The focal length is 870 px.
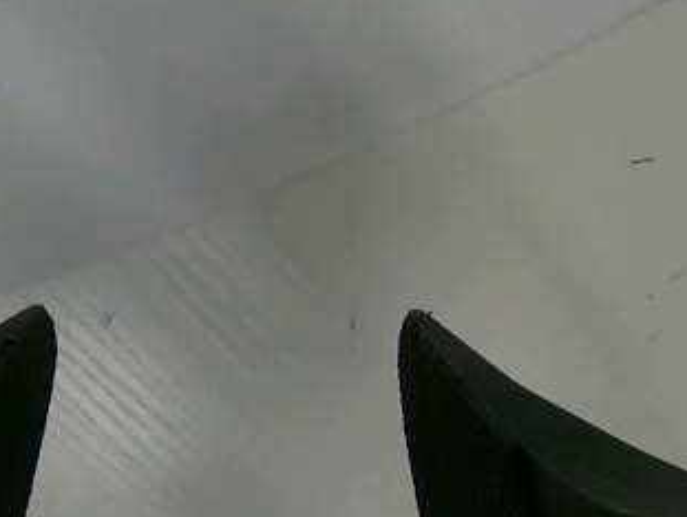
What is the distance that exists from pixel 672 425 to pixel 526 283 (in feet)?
0.31

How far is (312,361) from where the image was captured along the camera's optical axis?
0.856ft

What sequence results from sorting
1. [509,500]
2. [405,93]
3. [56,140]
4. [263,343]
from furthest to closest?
[263,343] → [405,93] → [56,140] → [509,500]

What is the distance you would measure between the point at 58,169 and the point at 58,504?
0.11 m

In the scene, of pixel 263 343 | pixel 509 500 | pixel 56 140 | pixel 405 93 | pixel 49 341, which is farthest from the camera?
pixel 263 343

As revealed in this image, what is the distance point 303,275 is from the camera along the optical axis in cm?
24.6

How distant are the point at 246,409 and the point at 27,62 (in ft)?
0.40

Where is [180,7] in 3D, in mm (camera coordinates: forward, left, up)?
(200, 39, 59)

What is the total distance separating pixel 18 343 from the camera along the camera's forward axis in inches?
4.77

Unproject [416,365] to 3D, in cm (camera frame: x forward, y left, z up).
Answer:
(13.0, -1.0, -1.6)

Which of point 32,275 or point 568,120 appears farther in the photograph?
point 568,120

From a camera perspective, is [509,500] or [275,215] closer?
[509,500]

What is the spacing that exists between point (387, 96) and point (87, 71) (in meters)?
0.08

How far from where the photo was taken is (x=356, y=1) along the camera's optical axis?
0.696 ft

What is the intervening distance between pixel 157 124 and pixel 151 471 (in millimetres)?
112

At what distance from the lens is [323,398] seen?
0.884ft

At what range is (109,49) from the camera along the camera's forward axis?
199 mm

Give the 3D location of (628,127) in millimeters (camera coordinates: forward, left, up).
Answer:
(255, -81, 38)

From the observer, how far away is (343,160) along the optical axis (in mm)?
232

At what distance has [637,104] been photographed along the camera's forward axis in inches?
9.94

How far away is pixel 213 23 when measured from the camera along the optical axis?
0.20m

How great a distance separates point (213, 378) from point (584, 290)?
0.12 metres

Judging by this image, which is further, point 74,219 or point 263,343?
point 263,343
